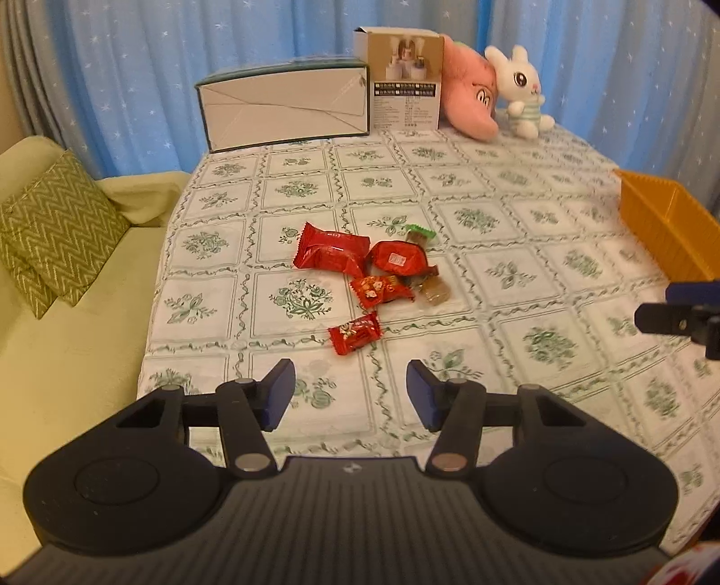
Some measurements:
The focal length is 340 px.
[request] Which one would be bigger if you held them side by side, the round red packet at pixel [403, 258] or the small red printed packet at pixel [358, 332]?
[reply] The round red packet.
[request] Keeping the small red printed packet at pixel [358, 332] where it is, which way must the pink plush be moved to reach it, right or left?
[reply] Left.
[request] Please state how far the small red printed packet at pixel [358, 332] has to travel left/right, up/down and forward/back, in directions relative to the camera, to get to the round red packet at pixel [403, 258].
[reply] Right 39 millimeters, then up 56 millimeters, then forward 39 millimeters.
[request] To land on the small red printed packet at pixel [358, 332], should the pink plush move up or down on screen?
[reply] Down.
